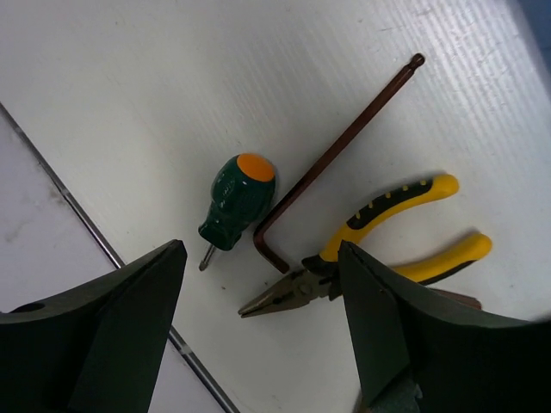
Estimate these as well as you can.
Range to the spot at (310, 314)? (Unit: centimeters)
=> Approximately 23.7 cm.
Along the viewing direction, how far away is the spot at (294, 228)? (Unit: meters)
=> Approximately 0.214 m.
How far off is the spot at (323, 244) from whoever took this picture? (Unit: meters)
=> Approximately 0.213 m.
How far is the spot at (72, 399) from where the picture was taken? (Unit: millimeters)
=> Approximately 71 mm.
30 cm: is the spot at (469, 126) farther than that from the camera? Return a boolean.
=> False
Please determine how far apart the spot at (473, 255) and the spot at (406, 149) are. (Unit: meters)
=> Approximately 0.066 m.
